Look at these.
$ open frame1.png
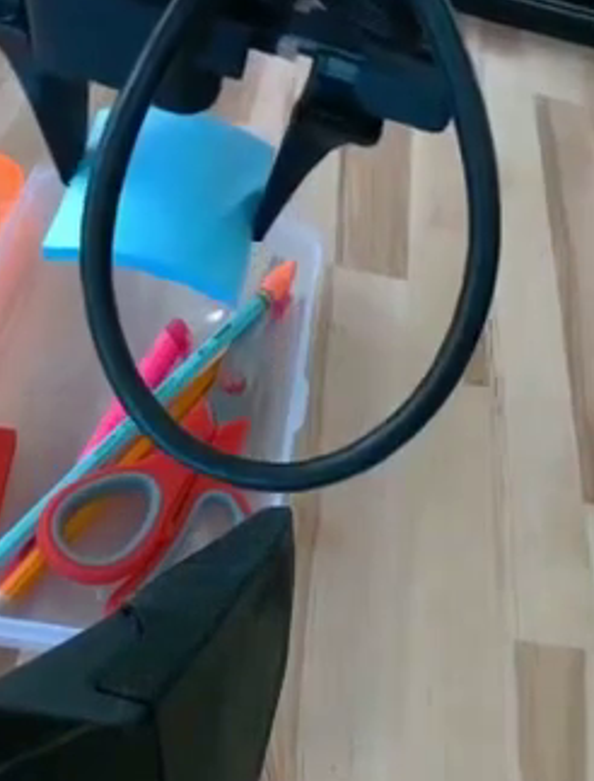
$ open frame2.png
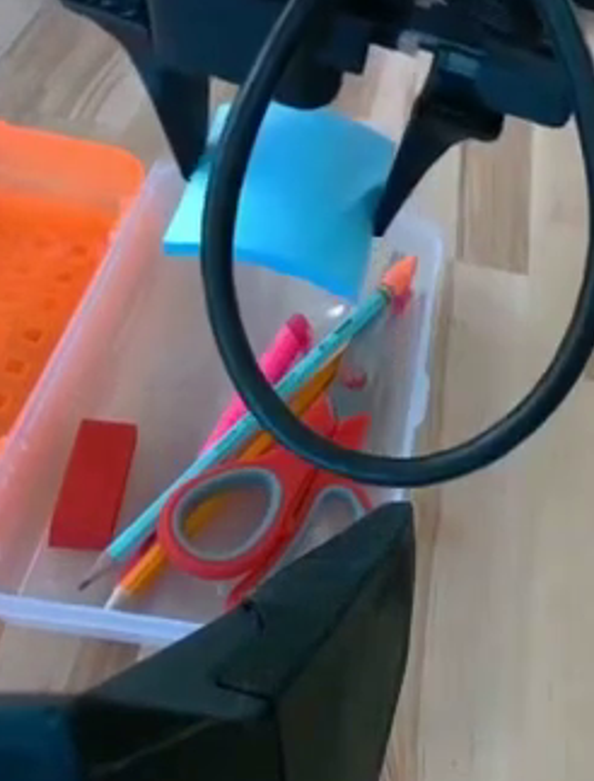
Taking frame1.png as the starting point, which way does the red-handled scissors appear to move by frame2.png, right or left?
Right

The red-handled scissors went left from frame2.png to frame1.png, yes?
Yes

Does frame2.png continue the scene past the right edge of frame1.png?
No

